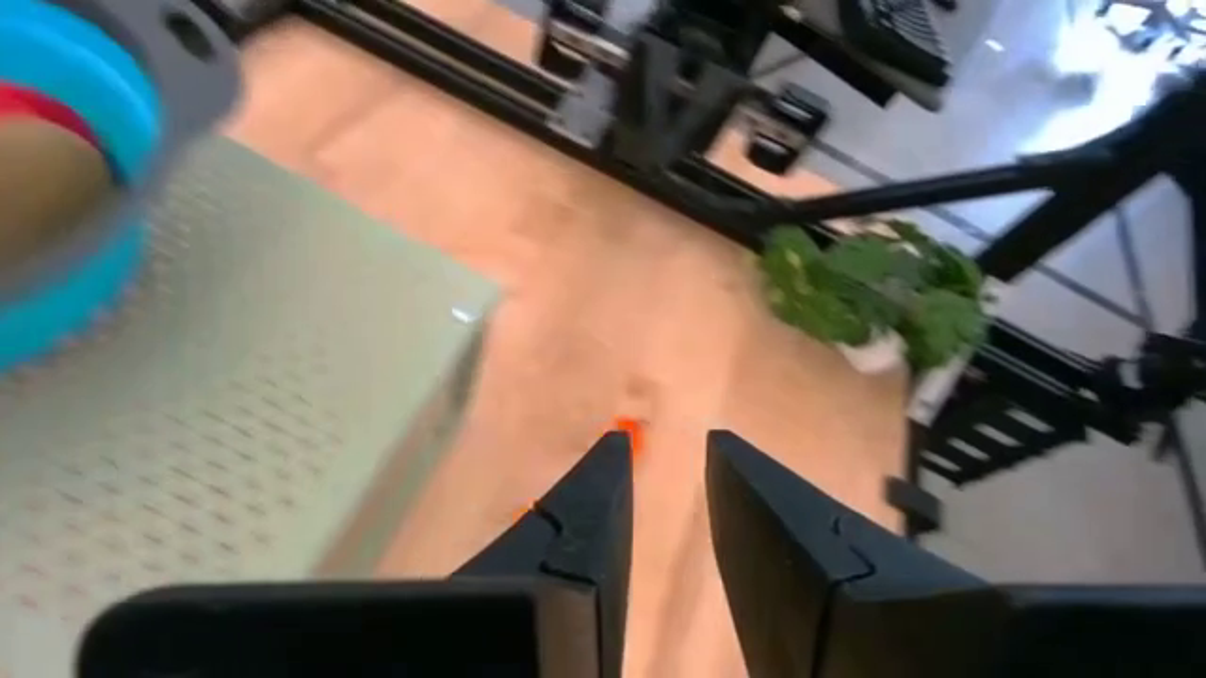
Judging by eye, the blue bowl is 22.0 centimetres from the camera.
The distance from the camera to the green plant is 54.6 centimetres.
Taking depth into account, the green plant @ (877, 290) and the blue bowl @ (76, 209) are 54.4 centimetres apart.
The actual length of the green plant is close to 20.4 centimetres.
